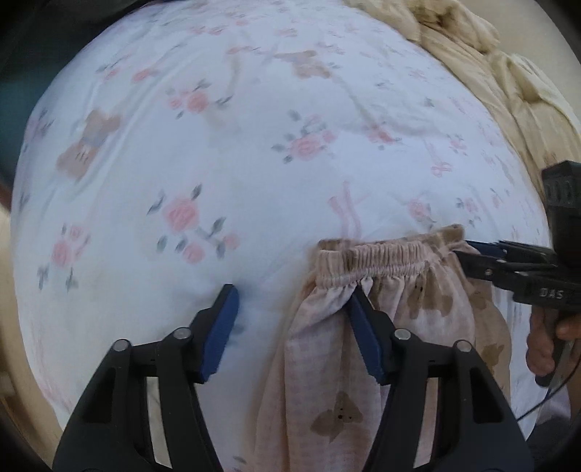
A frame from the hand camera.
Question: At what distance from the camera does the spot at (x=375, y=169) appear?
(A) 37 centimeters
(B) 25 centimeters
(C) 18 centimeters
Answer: C

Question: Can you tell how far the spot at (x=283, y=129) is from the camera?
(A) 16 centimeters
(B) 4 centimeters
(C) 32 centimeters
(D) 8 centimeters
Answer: A

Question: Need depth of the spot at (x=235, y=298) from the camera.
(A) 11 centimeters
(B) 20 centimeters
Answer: A

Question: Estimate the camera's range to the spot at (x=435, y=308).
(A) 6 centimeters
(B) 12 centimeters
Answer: B

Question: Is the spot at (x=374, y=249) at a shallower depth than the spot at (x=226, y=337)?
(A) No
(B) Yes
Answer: A

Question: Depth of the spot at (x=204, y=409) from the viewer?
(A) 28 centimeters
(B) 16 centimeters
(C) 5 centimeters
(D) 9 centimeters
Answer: D

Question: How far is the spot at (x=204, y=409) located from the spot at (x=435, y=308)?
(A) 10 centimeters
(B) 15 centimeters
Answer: B

